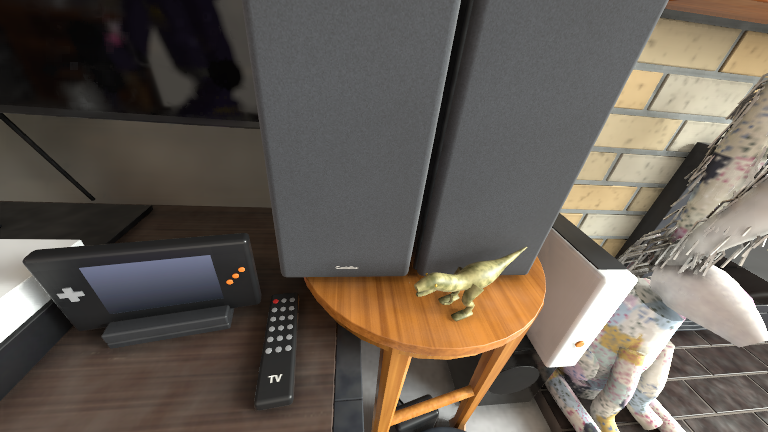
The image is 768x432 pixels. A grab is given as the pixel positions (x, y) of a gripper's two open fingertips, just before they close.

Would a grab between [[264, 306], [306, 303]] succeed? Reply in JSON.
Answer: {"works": false, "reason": "off_balance"}

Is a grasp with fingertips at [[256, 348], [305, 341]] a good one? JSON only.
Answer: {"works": true}

